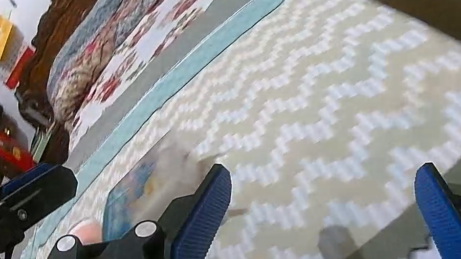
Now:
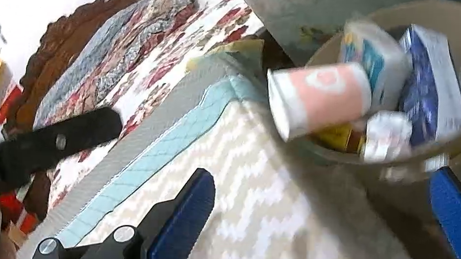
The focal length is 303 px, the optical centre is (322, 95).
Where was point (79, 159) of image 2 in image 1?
[102, 100]
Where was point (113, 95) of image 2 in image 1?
[133, 36]
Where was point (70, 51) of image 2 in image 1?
[82, 5]
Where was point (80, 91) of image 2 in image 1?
[97, 40]
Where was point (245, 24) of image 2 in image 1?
out of view
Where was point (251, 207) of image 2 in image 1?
[355, 40]
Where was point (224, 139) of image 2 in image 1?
[301, 6]
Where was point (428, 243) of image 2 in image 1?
out of view
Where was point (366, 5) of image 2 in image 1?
out of view
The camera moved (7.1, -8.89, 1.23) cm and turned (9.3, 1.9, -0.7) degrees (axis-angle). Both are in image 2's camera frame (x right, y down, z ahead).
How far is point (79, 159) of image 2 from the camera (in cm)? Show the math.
In image 1: (102, 100)
Lens distortion: too large to triangulate
Depth ≈ 82.6 cm
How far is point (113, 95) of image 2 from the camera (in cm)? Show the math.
In image 1: (133, 36)
Lens distortion: too large to triangulate
Depth ≈ 119.2 cm
